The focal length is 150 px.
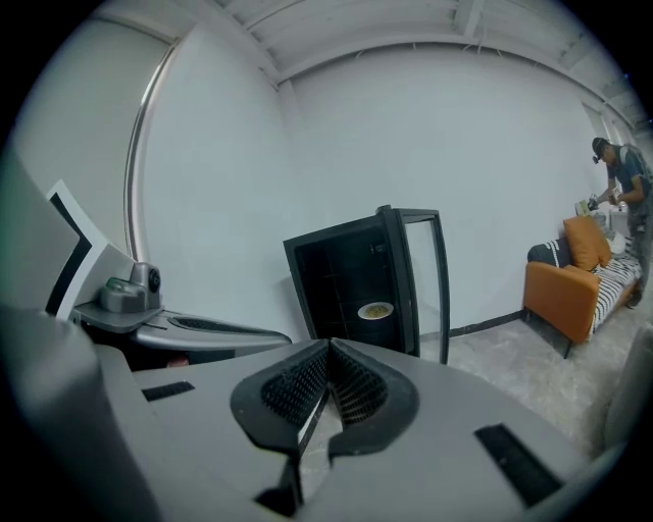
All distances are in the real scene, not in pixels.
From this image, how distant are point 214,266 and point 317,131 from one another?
134.8cm

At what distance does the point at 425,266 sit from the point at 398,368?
744mm

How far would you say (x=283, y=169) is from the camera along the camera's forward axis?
1.00 meters

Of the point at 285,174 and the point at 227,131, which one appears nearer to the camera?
the point at 227,131

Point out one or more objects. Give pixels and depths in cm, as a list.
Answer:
- plate (377,309): 64.4 cm

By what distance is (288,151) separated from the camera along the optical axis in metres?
1.11

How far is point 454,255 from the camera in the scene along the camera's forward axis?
967 millimetres

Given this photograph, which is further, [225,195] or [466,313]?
[466,313]

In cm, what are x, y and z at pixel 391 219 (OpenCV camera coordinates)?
(17.6, -11.8, 41.0)

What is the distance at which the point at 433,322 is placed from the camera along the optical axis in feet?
2.29

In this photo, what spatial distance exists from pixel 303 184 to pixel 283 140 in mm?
412

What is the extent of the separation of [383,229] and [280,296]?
60.1cm

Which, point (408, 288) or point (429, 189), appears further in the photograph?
point (429, 189)

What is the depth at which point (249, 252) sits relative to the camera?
0.64 metres

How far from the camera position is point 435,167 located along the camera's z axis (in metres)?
0.90

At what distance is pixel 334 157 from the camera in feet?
3.65

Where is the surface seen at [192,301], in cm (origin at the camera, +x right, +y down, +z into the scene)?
(-41.9, 12.3, 37.4)

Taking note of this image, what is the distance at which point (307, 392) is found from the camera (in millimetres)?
80
